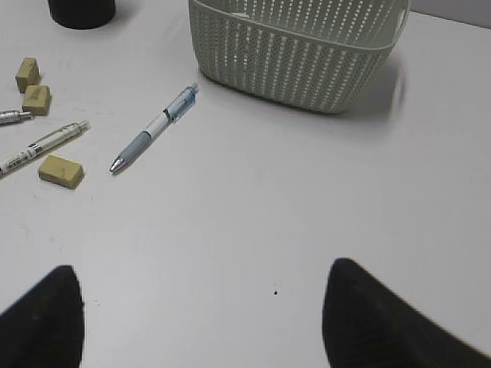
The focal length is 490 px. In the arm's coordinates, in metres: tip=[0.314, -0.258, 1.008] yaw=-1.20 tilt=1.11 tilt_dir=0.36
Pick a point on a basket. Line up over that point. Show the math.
Basket: pixel (301, 42)
Where the gripper would land: below the picture
Gap right in the picture ≈ 0.096 m
Gap up in the picture ≈ 0.326 m
Picture right, in the arm's axes = (cos(yaw), sin(yaw)) = (cos(-1.20), sin(-1.20)) = (0.362, -0.932)
Picture up, in the arm's axes = (-sin(yaw), cos(yaw)) = (0.932, 0.362)
Move = gap right * picture right + gap up * picture up = 0.096 * (0.362, -0.932) + 0.326 * (0.932, 0.362) = (0.339, 0.029) m
Goal = tip + move = (0.314, -0.258) + (0.339, 0.029) = (0.653, -0.229) m
Length of the move = sqrt(0.339^2 + 0.029^2) = 0.340 m
Lined up already (within 0.02 m)? 0.340 >= 0.02, so no
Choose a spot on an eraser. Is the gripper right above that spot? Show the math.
Eraser: pixel (62, 171)
Where the gripper would land: below the picture
Gap right in the picture ≈ -0.113 m
Gap up in the picture ≈ 0.231 m
Picture right, in the arm's axes = (cos(yaw), sin(yaw)) = (cos(-1.20), sin(-1.20)) = (0.362, -0.932)
Picture up, in the arm's axes = (-sin(yaw), cos(yaw)) = (0.932, 0.362)
Move = gap right * picture right + gap up * picture up = -0.113 * (0.362, -0.932) + 0.231 * (0.932, 0.362) = (0.174, 0.189) m
Goal = tip + move = (0.314, -0.258) + (0.174, 0.189) = (0.488, -0.069) m
Length of the move = sqrt(0.174^2 + 0.189^2) = 0.257 m
Lined up (within 0.02 m)? 0.257 >= 0.02, so no
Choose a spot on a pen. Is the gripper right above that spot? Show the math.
Pen: pixel (73, 130)
Where the gripper would land: below the picture
Gap right in the picture ≈ -0.112 m
Gap up in the picture ≈ 0.286 m
Picture right, in the arm's axes = (cos(yaw), sin(yaw)) = (cos(-1.20), sin(-1.20)) = (0.362, -0.932)
Picture up, in the arm's axes = (-sin(yaw), cos(yaw)) = (0.932, 0.362)
Move = gap right * picture right + gap up * picture up = -0.112 * (0.362, -0.932) + 0.286 * (0.932, 0.362) = (0.226, 0.208) m
Goal = tip + move = (0.314, -0.258) + (0.226, 0.208) = (0.540, -0.050) m
Length of the move = sqrt(0.226^2 + 0.208^2) = 0.307 m
Lined up (within 0.02 m)? 0.307 >= 0.02, so no
